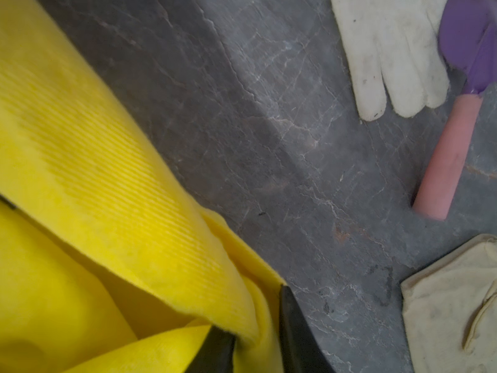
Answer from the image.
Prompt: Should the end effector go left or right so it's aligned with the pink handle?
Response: right

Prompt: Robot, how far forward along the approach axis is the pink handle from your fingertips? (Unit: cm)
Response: 10.8

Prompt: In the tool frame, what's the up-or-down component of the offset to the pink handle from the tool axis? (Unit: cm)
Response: up: 2.7

